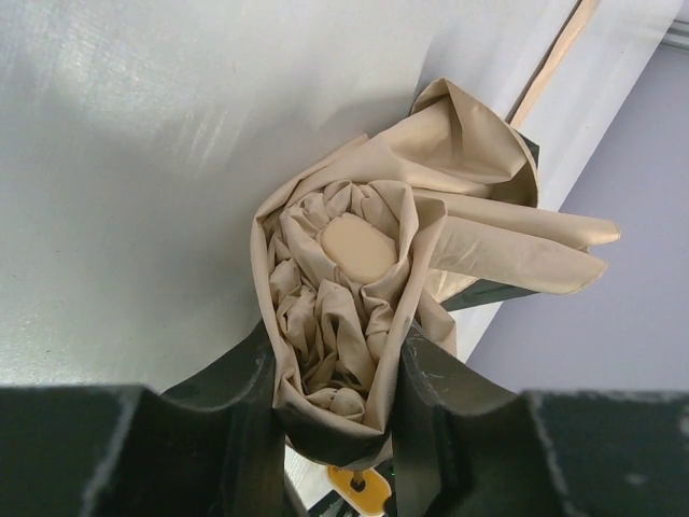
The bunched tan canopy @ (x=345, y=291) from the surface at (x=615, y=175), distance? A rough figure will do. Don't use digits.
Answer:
Seven hundred fifty-nine millimetres
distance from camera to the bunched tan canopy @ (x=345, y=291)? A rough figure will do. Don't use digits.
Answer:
One hundred fifteen millimetres
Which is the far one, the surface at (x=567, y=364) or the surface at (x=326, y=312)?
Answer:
The surface at (x=567, y=364)
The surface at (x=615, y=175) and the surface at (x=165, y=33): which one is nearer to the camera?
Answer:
The surface at (x=165, y=33)
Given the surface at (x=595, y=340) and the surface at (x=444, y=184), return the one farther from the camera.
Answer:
The surface at (x=595, y=340)
